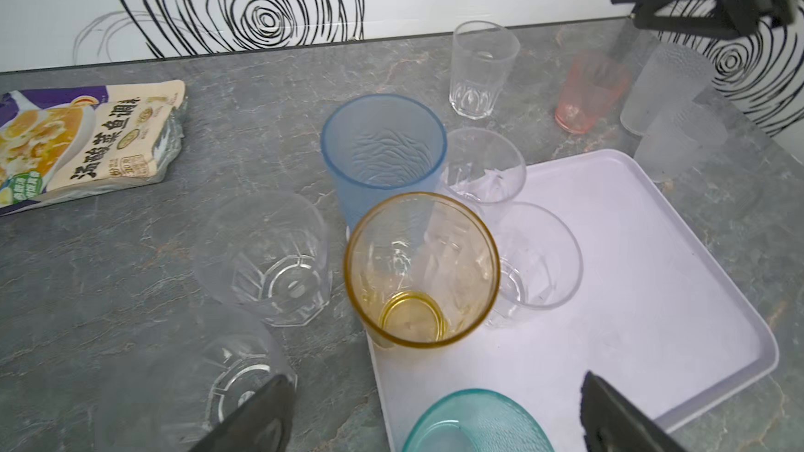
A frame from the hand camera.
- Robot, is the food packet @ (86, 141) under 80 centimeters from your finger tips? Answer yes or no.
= Yes
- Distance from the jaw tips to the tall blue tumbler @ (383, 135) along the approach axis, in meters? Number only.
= 0.177
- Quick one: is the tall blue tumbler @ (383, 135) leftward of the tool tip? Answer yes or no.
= Yes
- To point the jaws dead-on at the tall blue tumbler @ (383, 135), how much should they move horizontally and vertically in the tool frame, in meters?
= 0.042 left; 0.028 up
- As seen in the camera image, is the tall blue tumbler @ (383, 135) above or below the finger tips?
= Above
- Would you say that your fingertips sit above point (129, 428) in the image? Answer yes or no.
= Yes
